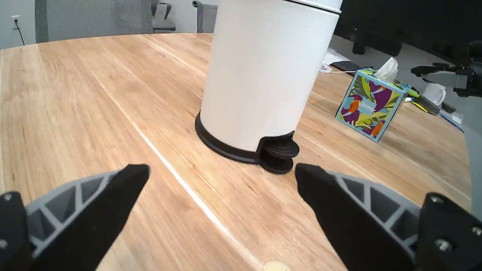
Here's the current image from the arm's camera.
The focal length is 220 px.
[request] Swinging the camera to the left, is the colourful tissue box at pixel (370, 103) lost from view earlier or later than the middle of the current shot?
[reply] earlier
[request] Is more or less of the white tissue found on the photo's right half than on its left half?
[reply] more
